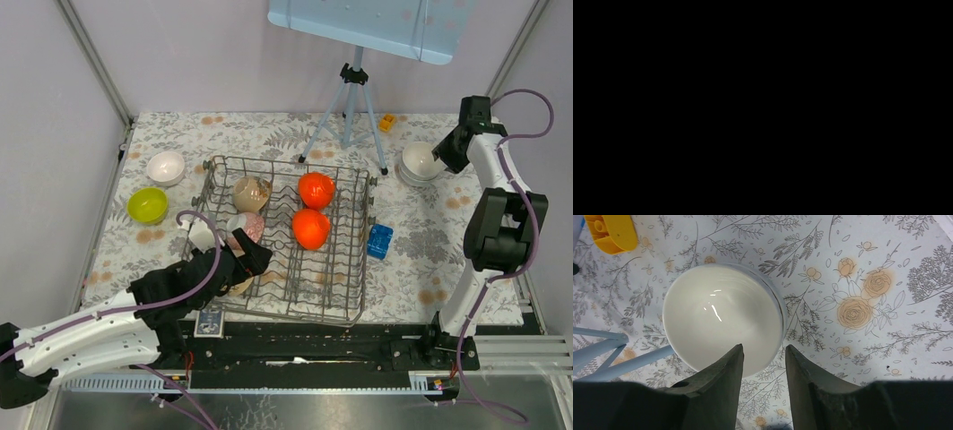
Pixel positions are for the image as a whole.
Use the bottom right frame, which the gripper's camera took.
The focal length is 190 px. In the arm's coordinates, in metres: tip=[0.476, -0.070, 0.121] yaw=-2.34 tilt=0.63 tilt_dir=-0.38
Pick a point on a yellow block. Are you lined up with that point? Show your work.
Yellow block: at (611, 232)
Where the gripper would land if lowered straight down: (775, 331)
Offset right in the picture: about -0.220 m
Offset up in the picture: about 0.103 m
Picture right, in the arm's axes = (cos(yaw), sin(yaw)) = (cos(-2.34), sin(-2.34)) = (-0.696, -0.718)
Picture up, in the arm's axes = (-sin(yaw), cos(yaw)) = (0.718, -0.696)
Move = offset right * picture right + offset up * picture up = -0.220 * (-0.696, -0.718) + 0.103 * (0.718, -0.696) = (0.227, 0.086) m
Target = tip + move = (0.476, -0.070) + (0.227, 0.086) = (0.703, 0.016) m
Distance to move = sqrt(0.227^2 + 0.086^2) = 0.243 m
Lined up (within 0.02 m)? 0.243 >= 0.02, so no
